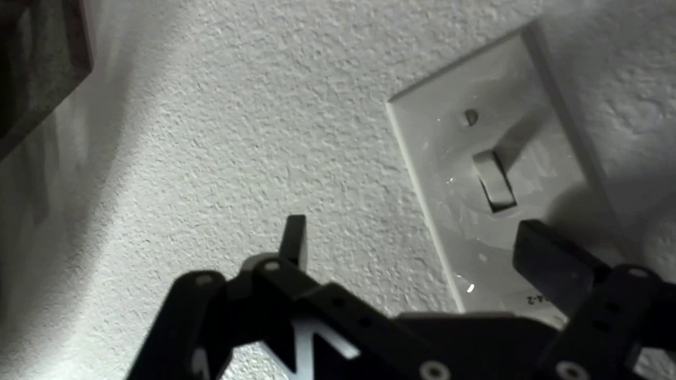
Where along the depth axis is the wall @ column 296, row 159, counting from the camera in millimeters? Number only. Answer: 228
In three-dimensional space, how far apart are pixel column 538, row 74 and the light switch @ column 494, row 179 in millimeters? Number only. Answer: 46
Taking pixel column 533, row 231 as the closer one, how much farther is pixel column 107, row 188 in millimeters? Number only. Answer: 194
Estimate depth: pixel column 458, row 167. In millimeters, please. Number only. Answer: 175
dist pixel column 533, row 231 to the wall @ column 296, row 159 in millimeters? Number only. Answer: 133
